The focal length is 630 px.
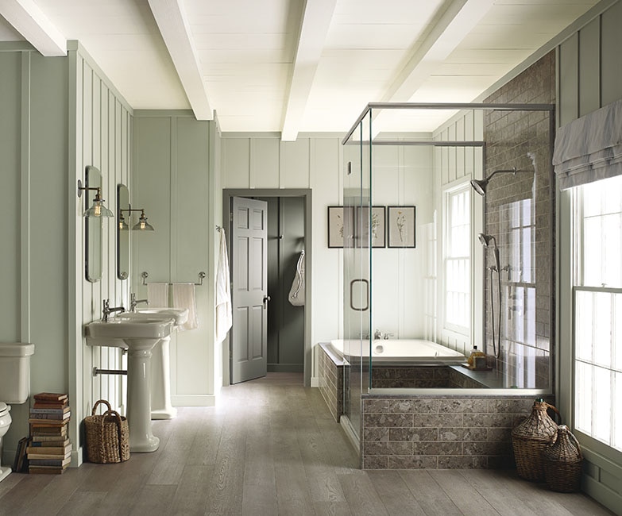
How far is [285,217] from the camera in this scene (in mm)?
7531

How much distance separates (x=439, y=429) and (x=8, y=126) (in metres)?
3.26

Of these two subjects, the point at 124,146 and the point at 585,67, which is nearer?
the point at 585,67

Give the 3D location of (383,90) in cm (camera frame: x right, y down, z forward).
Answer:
(57, -133, 495)

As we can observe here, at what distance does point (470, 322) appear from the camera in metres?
4.09

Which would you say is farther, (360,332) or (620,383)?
(360,332)

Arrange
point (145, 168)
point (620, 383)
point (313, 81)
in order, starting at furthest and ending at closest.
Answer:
point (145, 168), point (313, 81), point (620, 383)

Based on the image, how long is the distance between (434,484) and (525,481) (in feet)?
1.77

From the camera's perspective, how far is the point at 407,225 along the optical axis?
4141 mm

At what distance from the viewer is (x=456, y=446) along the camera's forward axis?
12.5 feet

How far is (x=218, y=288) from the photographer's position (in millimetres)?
5914

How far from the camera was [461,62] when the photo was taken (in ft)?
13.8

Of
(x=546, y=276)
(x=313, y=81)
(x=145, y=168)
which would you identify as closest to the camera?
(x=546, y=276)

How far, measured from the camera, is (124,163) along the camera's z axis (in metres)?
5.26

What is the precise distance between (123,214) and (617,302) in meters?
3.73

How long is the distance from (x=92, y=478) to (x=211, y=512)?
3.15ft

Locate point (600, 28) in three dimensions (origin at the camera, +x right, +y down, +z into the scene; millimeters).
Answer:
(1512, -1199, 3260)

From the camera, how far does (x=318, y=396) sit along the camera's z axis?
19.8 feet

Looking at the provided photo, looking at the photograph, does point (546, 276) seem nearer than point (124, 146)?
Yes

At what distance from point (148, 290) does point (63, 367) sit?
65.9 inches

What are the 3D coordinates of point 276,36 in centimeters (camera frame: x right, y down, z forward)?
(-21, -134, 378)

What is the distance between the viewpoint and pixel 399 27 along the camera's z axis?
3.61 metres

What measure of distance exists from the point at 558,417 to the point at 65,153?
3.38 meters
